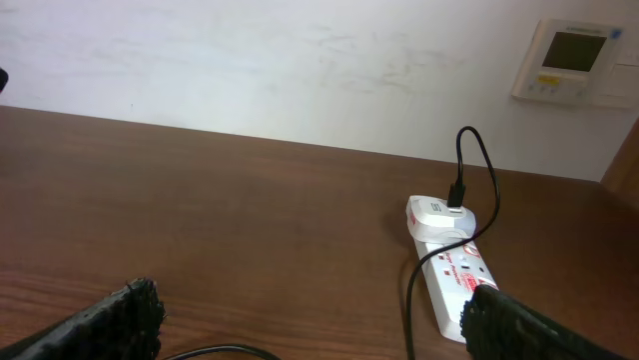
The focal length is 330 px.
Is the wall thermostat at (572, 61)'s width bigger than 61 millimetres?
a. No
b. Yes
b
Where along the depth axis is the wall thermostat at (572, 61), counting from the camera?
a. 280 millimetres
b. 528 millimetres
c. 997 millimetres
b
